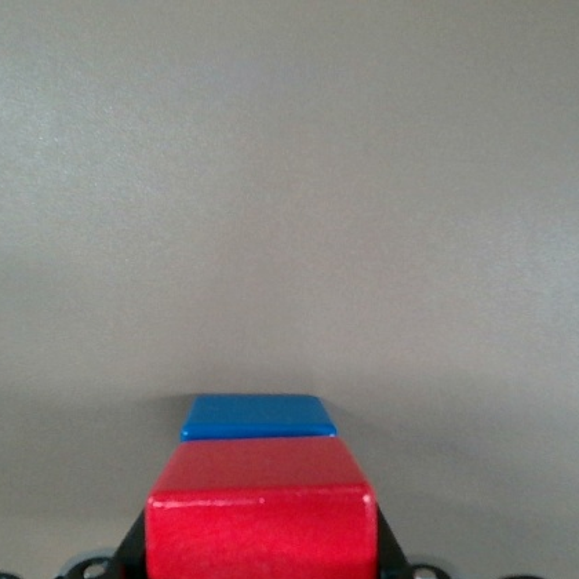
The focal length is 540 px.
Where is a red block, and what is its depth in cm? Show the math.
Location: (261, 524)
Endpoints: (148, 549), (375, 549)
Apparent size = 375 − 148 = 227 px
True size ≈ 5.1 cm
Depth = focal length × true size ÷ apparent size = 540 × 5.1 ÷ 227 = 12.1 cm
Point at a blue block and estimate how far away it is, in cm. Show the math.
Location: (217, 417)
Endpoints: (187, 418), (328, 413)
Apparent size = √((328 − 187)² + (418 − 413)²) = 141 px
True size ≈ 4.8 cm
Depth = focal length × true size ÷ apparent size = 540 × 4.8 ÷ 141 = 18.4 cm
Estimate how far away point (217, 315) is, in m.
0.21
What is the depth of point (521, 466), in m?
0.23
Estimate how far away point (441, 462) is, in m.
0.22
